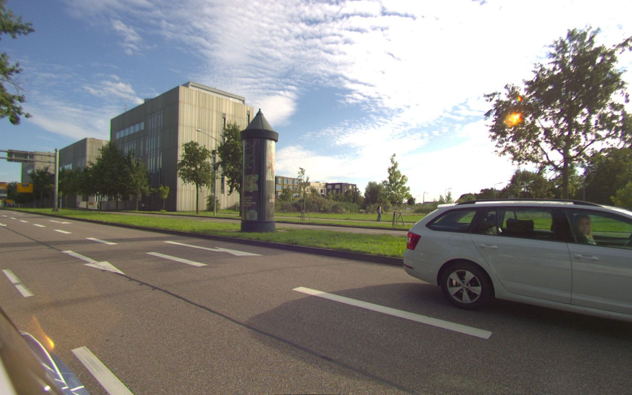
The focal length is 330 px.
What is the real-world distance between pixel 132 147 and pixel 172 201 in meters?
24.1

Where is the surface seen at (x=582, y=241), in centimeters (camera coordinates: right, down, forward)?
(302, 49, 365)

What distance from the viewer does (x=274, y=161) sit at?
14.7 m

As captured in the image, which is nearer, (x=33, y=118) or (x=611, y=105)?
(x=33, y=118)

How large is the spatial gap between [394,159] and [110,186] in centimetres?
5737

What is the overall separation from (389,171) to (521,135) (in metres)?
8.55

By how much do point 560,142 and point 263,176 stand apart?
636 inches

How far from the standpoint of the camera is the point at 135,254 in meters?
9.40

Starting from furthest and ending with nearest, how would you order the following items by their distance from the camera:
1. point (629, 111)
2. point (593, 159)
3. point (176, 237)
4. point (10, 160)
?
point (10, 160) > point (593, 159) > point (629, 111) > point (176, 237)

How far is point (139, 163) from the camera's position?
218ft

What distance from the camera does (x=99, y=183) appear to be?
6474cm

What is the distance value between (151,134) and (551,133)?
234 feet

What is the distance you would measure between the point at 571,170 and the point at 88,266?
2395 centimetres

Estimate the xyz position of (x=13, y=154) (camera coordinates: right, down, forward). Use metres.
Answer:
(-31.38, -4.35, 34.70)

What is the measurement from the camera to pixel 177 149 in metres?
62.5

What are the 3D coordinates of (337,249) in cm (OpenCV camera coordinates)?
(71, 139, 891)

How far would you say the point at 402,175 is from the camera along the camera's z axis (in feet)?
79.4

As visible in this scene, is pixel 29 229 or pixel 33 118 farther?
pixel 29 229

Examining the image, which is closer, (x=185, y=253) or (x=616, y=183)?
(x=185, y=253)

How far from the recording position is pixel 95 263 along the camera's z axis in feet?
26.0

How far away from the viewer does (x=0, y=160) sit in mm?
33976

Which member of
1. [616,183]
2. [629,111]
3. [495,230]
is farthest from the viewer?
[616,183]

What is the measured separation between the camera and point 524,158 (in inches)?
805
